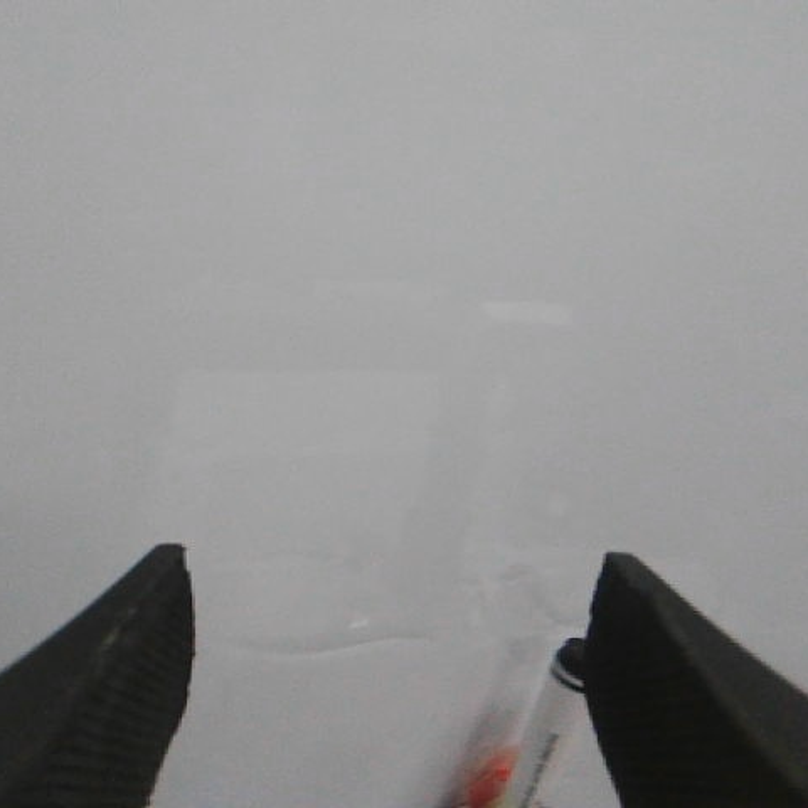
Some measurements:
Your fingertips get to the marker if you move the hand 0.047 m to the right, 0.099 m down and 0.088 m forward.
